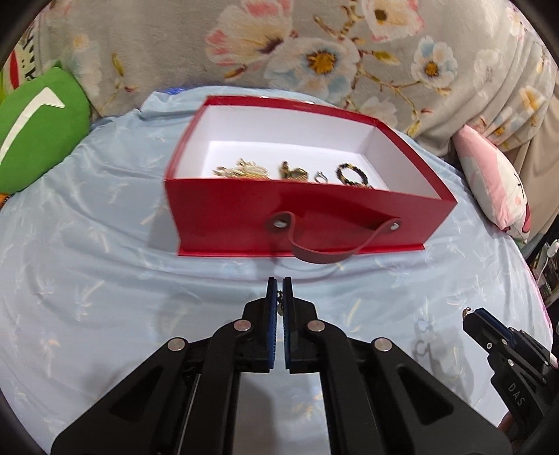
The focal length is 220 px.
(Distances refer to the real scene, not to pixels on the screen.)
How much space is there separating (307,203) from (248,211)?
0.159 feet

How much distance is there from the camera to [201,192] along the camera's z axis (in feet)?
0.501

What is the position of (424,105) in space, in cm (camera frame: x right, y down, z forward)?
(41.9, -35.1, 44.2)

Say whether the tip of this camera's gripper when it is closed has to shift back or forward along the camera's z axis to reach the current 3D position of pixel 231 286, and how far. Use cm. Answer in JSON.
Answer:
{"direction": "forward", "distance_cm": 5.9}

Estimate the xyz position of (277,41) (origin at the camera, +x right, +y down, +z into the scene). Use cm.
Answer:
(-0.5, -39.3, 33.1)

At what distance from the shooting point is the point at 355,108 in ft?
1.626

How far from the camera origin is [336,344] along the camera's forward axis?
6.6cm

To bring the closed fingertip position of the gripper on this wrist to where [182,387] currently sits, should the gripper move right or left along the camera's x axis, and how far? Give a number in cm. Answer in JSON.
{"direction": "left", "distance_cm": 3.1}

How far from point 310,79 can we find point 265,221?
1.391 feet

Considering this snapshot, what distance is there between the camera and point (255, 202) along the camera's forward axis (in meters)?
0.168

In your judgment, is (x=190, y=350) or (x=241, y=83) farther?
(x=241, y=83)

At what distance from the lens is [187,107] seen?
0.390 metres

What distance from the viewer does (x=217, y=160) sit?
32.3 centimetres

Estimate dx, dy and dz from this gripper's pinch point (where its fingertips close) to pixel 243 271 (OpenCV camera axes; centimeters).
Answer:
(-3.4, 0.8, 7.3)

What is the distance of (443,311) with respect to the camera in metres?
0.197

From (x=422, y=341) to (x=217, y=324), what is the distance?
0.211 metres

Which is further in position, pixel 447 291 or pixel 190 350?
pixel 447 291

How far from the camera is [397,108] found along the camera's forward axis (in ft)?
1.556

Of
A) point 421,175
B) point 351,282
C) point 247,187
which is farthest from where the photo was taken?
point 421,175

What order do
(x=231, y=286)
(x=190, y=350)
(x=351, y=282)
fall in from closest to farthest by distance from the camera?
(x=190, y=350) → (x=231, y=286) → (x=351, y=282)

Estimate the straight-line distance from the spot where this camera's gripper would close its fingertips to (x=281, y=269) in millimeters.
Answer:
82

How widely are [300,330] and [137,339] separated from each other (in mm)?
152

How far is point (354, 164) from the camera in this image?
1.263ft

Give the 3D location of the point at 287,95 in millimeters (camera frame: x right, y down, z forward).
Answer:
(18, -301, 427)

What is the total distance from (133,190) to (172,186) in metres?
0.173

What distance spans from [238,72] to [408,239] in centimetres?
47.3

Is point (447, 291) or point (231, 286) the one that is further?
point (447, 291)
